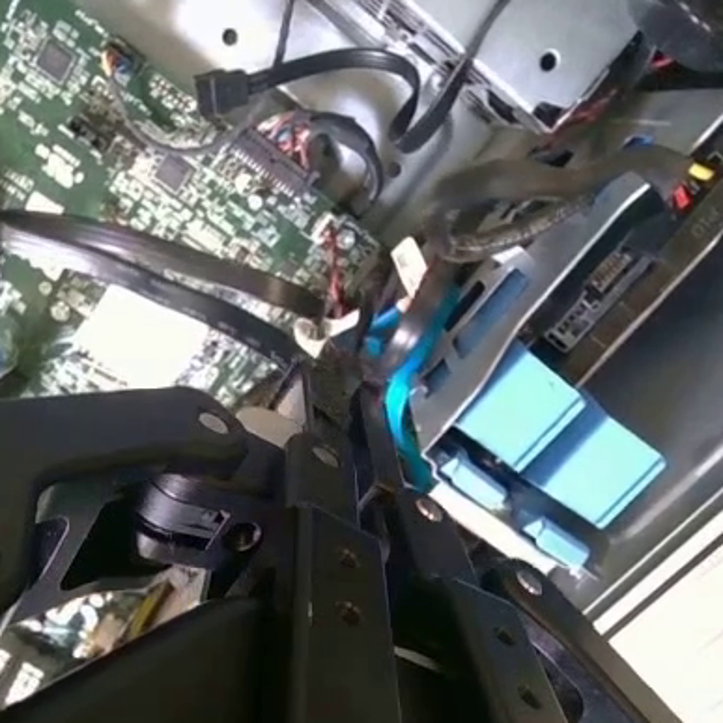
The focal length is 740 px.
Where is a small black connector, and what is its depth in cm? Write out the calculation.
Pixel: (223, 92)
Endpoints: (196, 95), (250, 89)
Size in pixels = sqrt((250 - 196)**2 + (95 - 89)**2) = 54 px
True size ~ 1.9 cm
Distance = focal length * true size / size in pixels = 740 * 1.9 / 54 = 26.0 cm
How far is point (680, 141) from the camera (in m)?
0.17
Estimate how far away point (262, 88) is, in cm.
26.5
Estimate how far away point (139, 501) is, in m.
0.10
